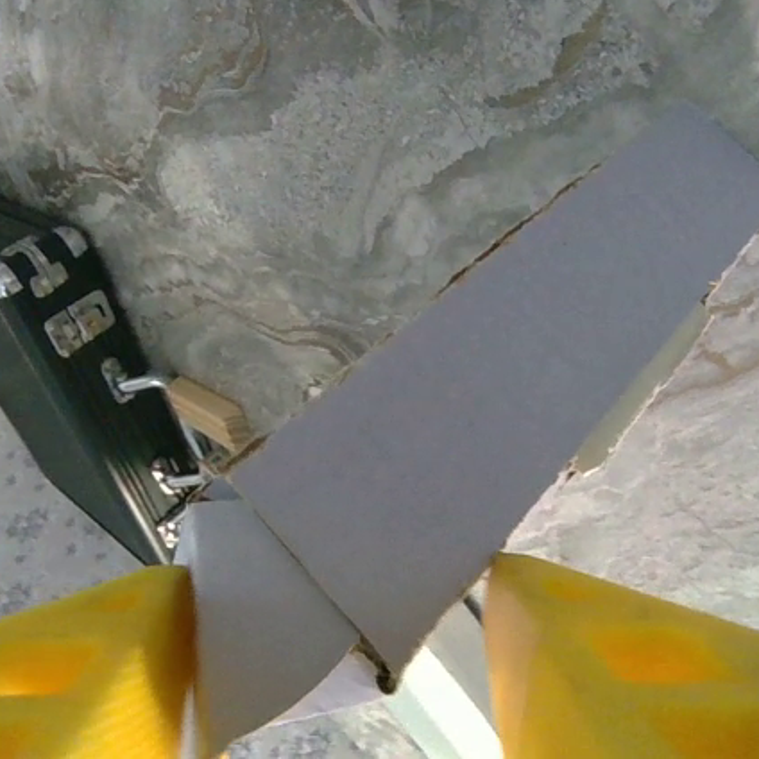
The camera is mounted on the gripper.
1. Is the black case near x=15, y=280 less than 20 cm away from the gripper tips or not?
no
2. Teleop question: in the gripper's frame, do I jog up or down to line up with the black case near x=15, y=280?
down
